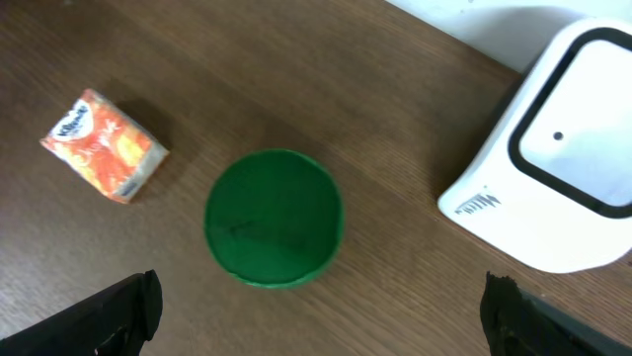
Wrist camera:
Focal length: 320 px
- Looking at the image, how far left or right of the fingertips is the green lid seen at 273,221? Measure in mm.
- 19 millimeters to the left, more or less.
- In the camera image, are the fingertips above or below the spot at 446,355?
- In the camera image, the fingertips are above the spot at 446,355.
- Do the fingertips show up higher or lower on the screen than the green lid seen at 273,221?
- In the photo, the fingertips appear lower than the green lid seen at 273,221.
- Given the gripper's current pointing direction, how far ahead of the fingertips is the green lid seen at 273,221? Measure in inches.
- Roughly 2.2 inches.
